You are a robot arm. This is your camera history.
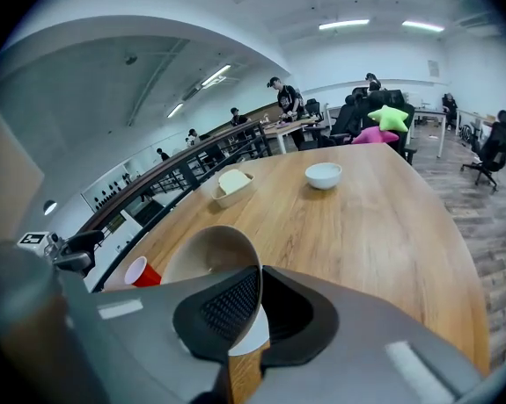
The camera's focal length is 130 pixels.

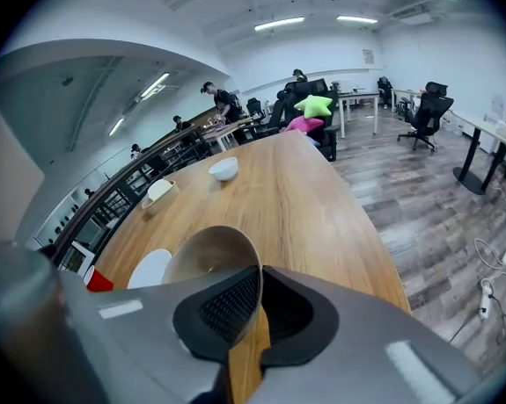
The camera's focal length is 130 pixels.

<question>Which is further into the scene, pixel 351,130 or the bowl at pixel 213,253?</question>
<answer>Pixel 351,130 is the farther one.</answer>
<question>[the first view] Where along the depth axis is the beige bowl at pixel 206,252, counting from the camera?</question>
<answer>That's 134 mm.</answer>
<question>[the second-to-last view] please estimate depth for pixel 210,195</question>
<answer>Approximately 628 mm.</answer>
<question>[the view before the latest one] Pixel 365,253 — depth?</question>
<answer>169 mm, roughly.</answer>
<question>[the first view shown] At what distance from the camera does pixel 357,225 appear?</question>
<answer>Roughly 218 mm.</answer>
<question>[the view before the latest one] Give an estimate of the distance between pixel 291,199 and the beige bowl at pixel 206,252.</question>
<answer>Around 288 mm, point to point.</answer>
